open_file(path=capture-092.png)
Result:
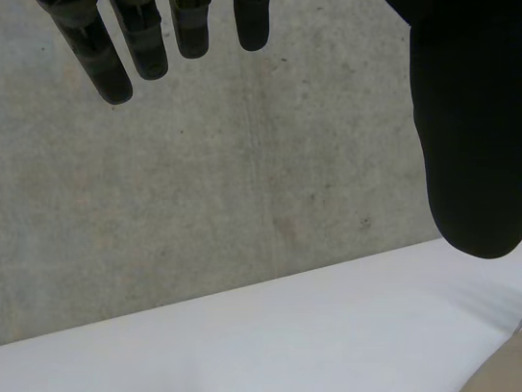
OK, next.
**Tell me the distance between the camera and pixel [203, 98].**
The distance between the camera and pixel [203, 98] comes out to 68.9 cm.

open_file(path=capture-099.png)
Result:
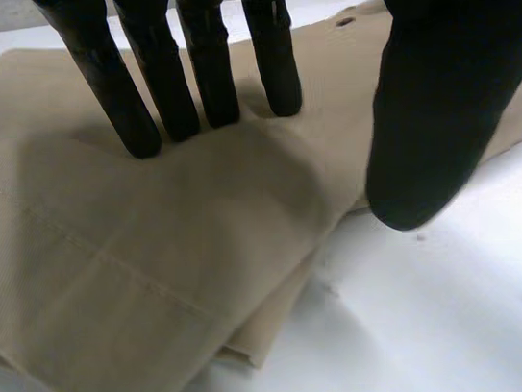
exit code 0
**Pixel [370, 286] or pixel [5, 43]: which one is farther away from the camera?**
Of pixel [370, 286] and pixel [5, 43], the more remote from the camera is pixel [5, 43].

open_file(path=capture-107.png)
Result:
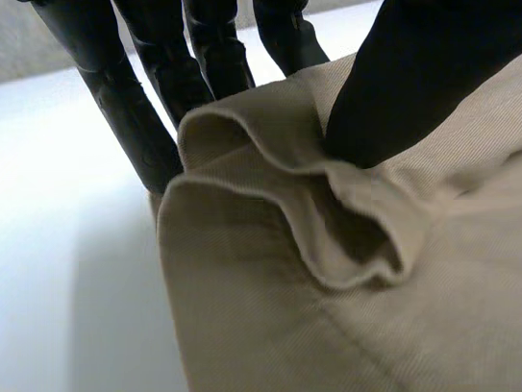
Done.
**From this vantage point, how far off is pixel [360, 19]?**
From the lens, pixel [360, 19] is about 54.3 cm away.

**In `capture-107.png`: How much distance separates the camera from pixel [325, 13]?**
Pixel [325, 13] appears at a camera distance of 59.9 cm.

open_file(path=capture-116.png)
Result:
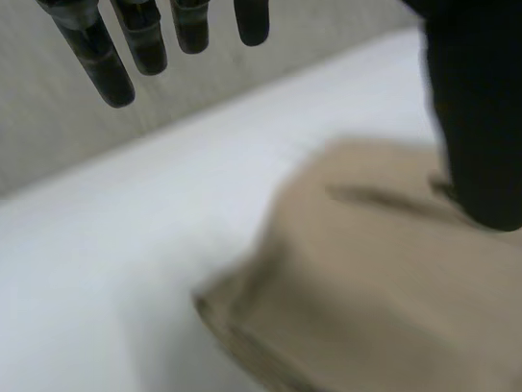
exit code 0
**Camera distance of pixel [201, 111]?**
The distance between the lens and pixel [201, 111] is 71.2 cm.

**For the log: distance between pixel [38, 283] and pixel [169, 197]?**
Measured in 3D, the distance from pixel [38, 283] to pixel [169, 197] is 16.4 cm.

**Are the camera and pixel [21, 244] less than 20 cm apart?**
nope

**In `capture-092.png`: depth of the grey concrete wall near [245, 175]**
Looking through the camera, the grey concrete wall near [245, 175] is about 72.8 cm away.

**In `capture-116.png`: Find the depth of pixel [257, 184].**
Pixel [257, 184] appears at a camera distance of 43.7 cm.

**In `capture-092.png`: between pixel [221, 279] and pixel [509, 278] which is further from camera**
Of the pair pixel [221, 279] and pixel [509, 278], the one farther out is pixel [221, 279].

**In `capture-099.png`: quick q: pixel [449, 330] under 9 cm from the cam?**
nope

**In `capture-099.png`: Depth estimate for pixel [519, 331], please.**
In camera coordinates, pixel [519, 331] has a depth of 21.6 cm.

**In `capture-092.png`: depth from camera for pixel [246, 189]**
Pixel [246, 189] is at a depth of 73.3 cm.

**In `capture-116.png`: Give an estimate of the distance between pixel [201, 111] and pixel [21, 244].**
Pixel [201, 111] and pixel [21, 244] sit about 37.7 cm from each other.

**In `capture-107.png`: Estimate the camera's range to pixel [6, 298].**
From the lens, pixel [6, 298] is about 23.4 cm away.

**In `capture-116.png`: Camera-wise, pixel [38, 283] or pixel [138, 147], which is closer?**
The nearer to the camera, of pixel [38, 283] and pixel [138, 147], is pixel [38, 283].

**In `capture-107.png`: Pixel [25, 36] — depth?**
Pixel [25, 36] sits 47.8 cm from the camera.

